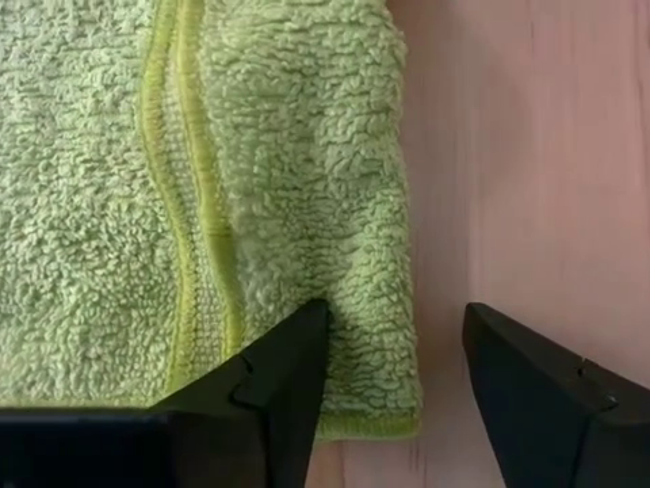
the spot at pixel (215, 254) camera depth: 10cm
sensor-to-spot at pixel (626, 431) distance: 5cm
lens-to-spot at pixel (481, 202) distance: 11cm
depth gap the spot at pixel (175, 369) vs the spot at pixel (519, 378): 3cm
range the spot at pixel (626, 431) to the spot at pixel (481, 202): 7cm
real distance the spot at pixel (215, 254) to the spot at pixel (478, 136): 7cm
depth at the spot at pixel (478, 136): 11cm
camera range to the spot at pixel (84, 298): 11cm
